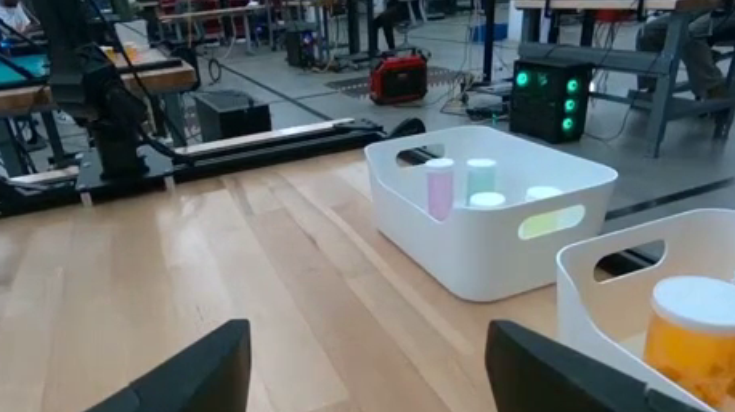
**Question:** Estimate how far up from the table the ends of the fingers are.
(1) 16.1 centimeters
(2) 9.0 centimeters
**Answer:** (1)

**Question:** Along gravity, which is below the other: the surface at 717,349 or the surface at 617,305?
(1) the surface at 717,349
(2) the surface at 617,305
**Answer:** (2)

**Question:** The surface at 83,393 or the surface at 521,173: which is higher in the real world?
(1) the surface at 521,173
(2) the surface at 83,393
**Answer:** (1)

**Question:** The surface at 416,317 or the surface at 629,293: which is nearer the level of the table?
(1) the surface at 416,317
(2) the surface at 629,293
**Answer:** (1)

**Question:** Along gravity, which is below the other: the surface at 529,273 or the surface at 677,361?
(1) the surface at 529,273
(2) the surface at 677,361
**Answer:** (1)

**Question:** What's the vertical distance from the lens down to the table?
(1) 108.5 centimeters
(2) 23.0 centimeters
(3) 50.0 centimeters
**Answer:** (2)

